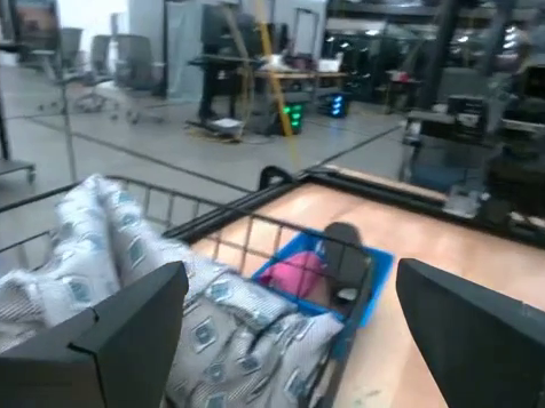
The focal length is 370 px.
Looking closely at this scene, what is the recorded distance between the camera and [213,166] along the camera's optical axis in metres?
3.609

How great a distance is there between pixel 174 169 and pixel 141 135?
1330 millimetres

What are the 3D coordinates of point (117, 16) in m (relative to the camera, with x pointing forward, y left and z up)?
(4.740, 2.024, 2.446)

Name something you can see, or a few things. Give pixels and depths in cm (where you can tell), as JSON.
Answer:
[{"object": "pink block", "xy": [295, 272], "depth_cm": 36.8}, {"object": "black block", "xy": [346, 255]}]

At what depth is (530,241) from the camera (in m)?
0.636

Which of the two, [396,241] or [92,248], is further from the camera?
[396,241]

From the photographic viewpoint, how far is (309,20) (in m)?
5.369

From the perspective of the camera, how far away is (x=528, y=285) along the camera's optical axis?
514 millimetres

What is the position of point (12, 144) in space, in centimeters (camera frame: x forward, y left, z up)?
(345.4, 251.3, 57.5)

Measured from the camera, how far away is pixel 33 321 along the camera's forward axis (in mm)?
170

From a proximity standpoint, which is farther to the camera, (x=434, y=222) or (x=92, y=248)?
(x=434, y=222)

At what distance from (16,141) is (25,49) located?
1.517 m

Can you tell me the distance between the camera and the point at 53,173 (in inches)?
116.38

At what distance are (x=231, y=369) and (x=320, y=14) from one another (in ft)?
19.574

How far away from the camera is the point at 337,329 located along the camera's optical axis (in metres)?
0.247

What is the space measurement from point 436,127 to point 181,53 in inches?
183.96

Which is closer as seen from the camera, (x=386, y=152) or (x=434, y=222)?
(x=434, y=222)

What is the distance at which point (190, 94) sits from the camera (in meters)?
5.186
